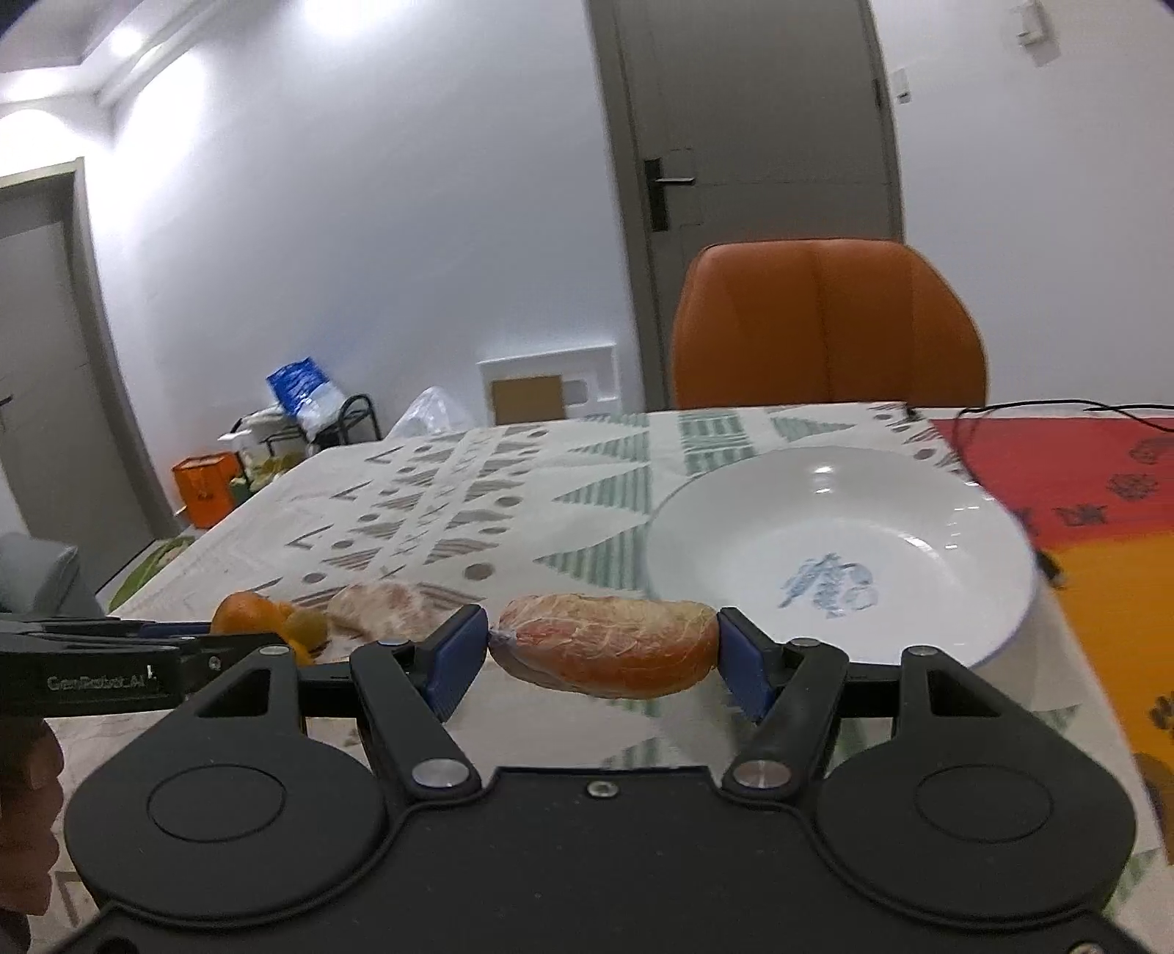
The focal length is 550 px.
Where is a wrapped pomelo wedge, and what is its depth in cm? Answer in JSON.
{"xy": [606, 646], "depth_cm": 11.9}
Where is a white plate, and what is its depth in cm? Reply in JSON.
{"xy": [954, 507], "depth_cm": 27.3}
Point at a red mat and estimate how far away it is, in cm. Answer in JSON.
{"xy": [1065, 470], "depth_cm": 34.2}
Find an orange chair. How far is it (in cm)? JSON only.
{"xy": [830, 323], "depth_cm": 73.6}
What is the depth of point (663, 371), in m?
1.735
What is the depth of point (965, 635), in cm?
20.2
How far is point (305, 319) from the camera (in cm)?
181.5
